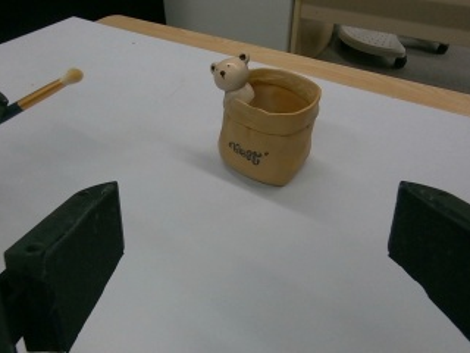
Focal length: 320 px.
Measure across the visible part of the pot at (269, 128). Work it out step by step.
Real size ≈ 9.6 cm
Edge pixels: (245, 175), (268, 68)
Apparent size = √((268 - 245)² + (175 - 68)²) = 109 px
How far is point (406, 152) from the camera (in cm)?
31.4
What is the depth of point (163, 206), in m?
0.273
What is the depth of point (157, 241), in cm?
24.7
